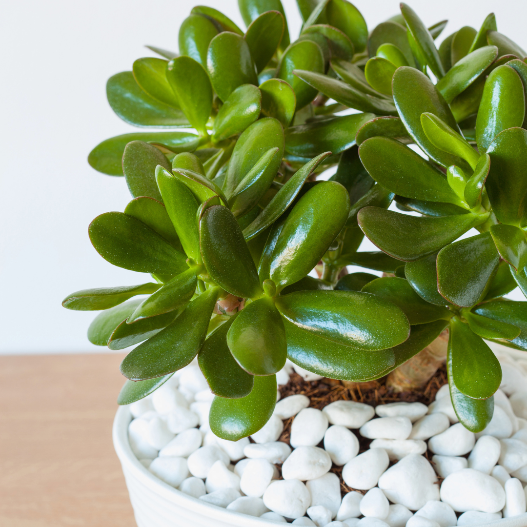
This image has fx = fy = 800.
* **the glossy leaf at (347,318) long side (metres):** 0.049
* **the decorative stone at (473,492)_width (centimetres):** 2.0
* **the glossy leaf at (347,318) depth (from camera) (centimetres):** 28.8
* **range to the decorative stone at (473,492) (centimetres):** 38.3
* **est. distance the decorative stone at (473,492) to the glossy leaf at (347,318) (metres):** 0.149
